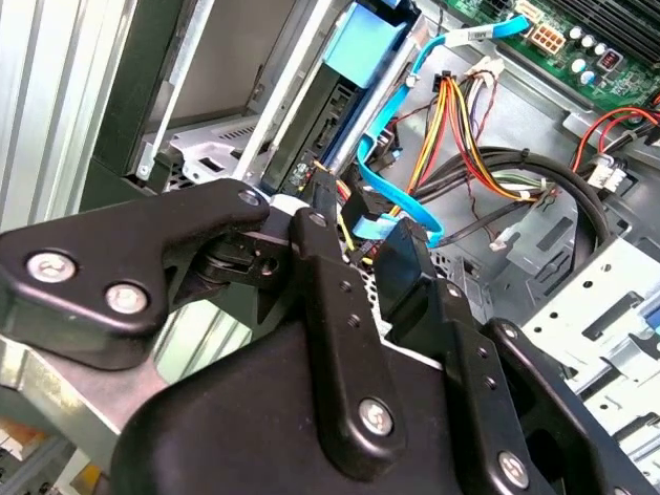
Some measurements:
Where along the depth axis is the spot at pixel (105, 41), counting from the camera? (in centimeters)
Somewhere near 35.8 cm.

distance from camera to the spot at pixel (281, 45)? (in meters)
I'd say 0.321 m.

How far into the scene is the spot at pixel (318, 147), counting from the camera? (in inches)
It's about 7.7 in away.

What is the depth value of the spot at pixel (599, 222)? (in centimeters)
21.6 cm, roughly.

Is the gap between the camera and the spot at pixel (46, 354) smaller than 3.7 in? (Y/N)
Y

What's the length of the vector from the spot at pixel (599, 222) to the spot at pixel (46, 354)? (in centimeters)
roughly 24.1 cm

